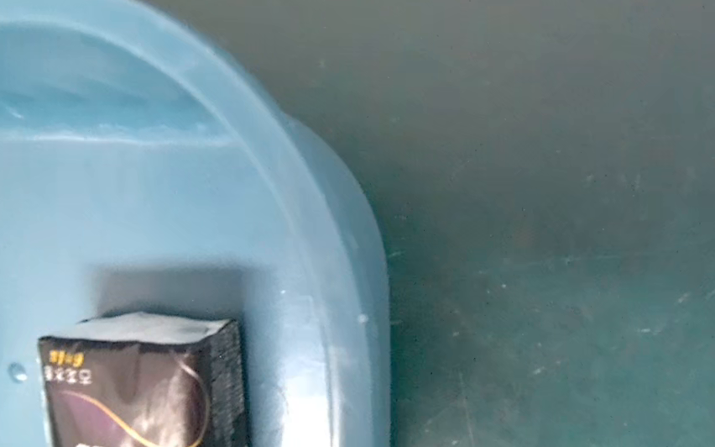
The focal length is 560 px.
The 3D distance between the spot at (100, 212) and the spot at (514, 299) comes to 0.123 meters.
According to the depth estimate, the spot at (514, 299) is 0.159 meters from the camera.
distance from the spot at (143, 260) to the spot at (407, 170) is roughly 0.082 meters
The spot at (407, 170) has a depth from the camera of 0.166 meters.
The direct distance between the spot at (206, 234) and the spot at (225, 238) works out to 0.006 meters.
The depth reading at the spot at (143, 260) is 0.165 meters.
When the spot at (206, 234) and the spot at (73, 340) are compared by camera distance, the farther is the spot at (206, 234).
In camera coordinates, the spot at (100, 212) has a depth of 0.167 meters.
